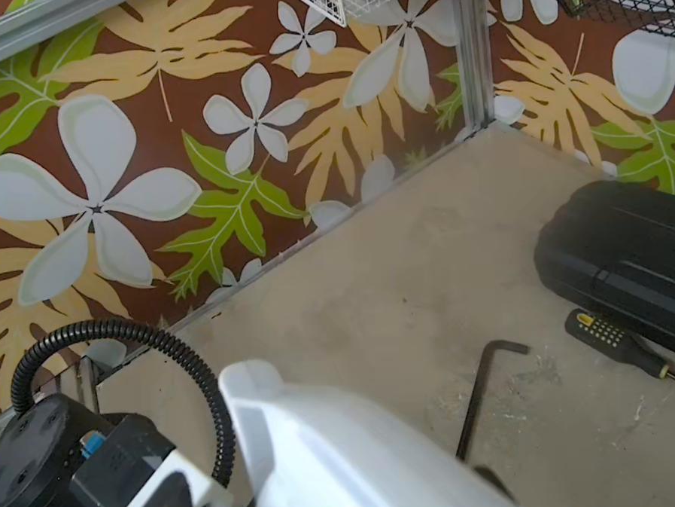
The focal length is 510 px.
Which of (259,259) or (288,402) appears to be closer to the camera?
(288,402)

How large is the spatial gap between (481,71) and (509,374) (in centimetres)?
47.8

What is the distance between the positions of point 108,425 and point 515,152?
2.257 ft

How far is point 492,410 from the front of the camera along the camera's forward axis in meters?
0.53

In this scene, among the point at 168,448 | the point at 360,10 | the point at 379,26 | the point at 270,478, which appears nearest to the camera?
the point at 270,478

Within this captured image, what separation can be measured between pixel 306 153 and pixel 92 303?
14.20 inches

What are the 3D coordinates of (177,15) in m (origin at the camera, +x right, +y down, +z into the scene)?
(-0.187, -0.259, 0.565)

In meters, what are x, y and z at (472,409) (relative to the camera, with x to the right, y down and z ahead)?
(0.136, 0.145, 0.531)

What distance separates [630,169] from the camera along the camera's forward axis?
0.68 m

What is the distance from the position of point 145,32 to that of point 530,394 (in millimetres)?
553

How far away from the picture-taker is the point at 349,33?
692mm

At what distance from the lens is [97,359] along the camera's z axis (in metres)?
0.74

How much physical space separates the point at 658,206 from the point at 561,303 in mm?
139

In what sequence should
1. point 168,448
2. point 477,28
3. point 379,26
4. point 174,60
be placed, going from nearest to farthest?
point 168,448 → point 174,60 → point 379,26 → point 477,28

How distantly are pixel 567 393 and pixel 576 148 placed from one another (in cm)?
37.7

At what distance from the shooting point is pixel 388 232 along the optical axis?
73.6 centimetres

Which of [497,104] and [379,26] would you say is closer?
[379,26]

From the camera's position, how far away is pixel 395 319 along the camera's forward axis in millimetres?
632

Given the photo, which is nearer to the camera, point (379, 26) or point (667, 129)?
point (667, 129)

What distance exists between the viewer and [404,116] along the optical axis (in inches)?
32.04

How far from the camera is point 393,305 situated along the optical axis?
2.123 feet

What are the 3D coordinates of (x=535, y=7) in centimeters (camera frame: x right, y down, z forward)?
(26.8, -31.2, 67.1)

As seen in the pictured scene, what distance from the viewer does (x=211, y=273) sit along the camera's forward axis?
0.78m
